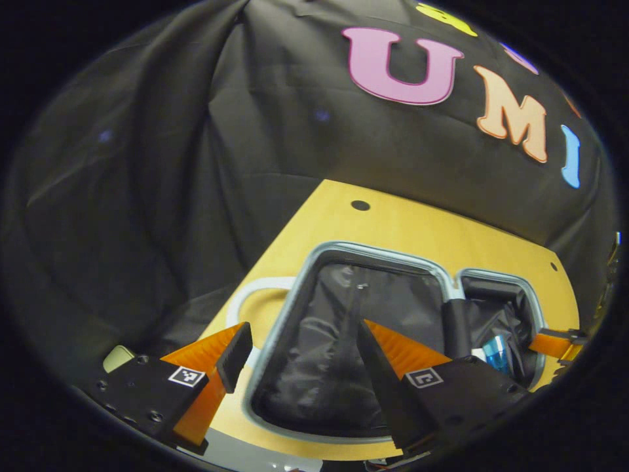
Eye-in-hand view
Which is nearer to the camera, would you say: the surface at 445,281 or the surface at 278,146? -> the surface at 445,281
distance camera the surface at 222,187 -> ~26.6 inches
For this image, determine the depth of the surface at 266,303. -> ~11.2 inches
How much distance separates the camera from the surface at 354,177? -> ~25.4 inches
